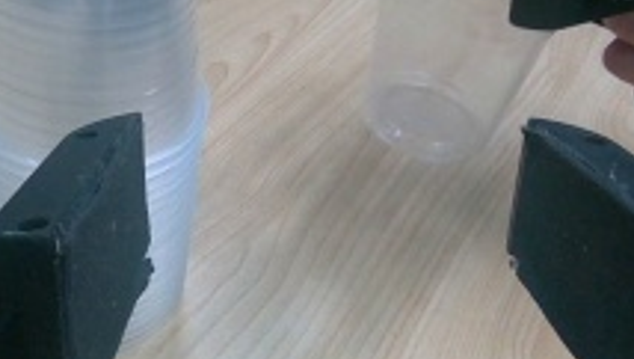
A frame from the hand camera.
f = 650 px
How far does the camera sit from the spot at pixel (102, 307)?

82 millimeters.

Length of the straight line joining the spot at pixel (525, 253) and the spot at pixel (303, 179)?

Around 221 millimeters, point to point.

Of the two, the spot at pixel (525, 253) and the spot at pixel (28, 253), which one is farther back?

The spot at pixel (525, 253) is further.

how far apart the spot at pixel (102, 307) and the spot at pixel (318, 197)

That's roughly 232 millimeters.

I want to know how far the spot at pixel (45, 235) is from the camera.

69 millimeters.

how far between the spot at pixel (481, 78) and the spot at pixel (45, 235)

The distance is about 163 millimeters.

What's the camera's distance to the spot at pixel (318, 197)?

312 millimeters, roughly.

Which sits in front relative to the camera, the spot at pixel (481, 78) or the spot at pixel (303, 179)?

I'd say the spot at pixel (481, 78).

